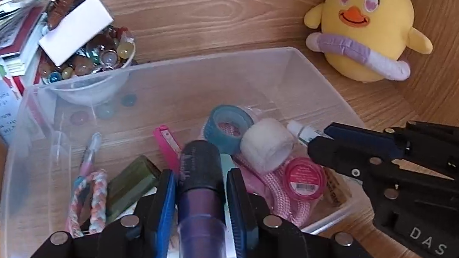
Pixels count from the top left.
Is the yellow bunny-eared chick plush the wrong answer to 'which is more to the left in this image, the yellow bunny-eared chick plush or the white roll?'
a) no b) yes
b
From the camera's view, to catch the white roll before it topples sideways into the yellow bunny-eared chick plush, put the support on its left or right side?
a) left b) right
b
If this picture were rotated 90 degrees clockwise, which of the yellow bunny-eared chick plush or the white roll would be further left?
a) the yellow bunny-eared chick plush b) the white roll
b
